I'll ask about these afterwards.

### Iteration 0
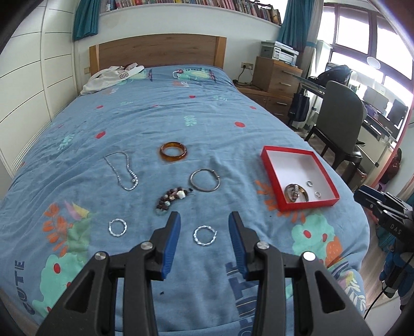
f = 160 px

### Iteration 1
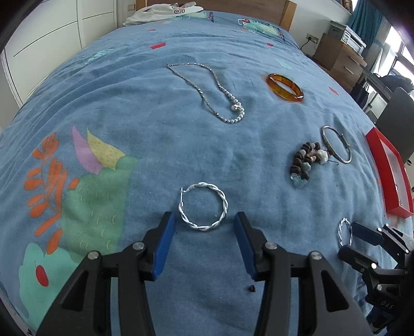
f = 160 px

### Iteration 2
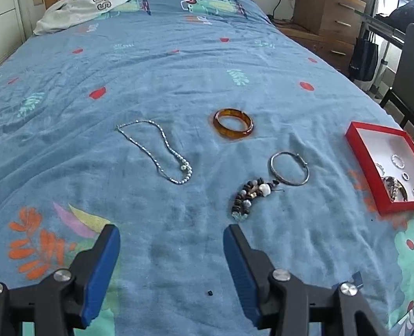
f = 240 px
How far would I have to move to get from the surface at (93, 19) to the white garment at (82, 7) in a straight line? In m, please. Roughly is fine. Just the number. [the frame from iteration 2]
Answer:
0.14
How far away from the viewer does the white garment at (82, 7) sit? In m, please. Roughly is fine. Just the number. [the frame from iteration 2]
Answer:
1.00

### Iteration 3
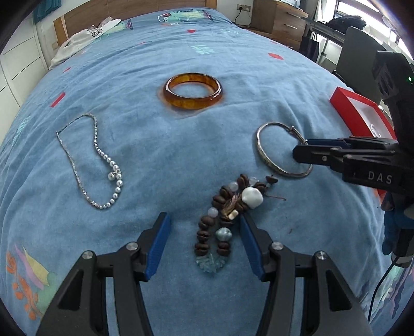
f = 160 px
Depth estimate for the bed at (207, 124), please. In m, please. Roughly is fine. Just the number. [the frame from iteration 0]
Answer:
0.59
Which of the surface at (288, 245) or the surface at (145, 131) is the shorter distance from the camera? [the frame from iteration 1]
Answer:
surface at (288, 245)
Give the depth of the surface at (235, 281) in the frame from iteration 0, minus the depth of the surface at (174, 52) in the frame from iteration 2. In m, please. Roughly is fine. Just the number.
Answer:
-0.44
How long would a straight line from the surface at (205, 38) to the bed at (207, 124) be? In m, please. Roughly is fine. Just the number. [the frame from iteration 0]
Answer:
1.48
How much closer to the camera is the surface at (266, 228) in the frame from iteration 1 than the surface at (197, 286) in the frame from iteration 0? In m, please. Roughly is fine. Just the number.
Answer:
0.10
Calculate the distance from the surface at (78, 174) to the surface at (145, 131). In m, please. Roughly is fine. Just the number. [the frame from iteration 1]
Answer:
0.08
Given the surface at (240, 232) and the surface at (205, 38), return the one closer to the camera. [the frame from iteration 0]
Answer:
surface at (240, 232)
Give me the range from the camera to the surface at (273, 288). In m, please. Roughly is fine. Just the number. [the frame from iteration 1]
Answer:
0.05
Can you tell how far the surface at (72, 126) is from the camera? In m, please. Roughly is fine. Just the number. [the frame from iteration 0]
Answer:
0.53
